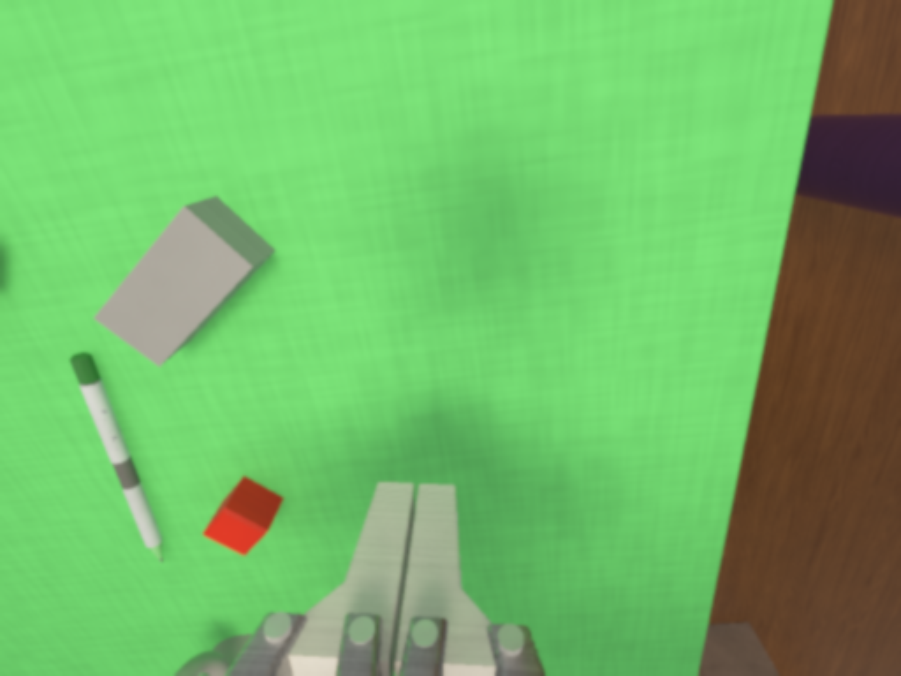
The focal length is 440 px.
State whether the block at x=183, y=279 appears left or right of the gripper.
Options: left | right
left
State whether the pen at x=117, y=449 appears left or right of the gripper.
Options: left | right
left
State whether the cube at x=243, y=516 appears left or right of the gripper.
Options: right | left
left
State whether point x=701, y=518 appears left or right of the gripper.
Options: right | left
right
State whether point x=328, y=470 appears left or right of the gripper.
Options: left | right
left
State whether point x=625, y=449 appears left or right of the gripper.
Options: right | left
right
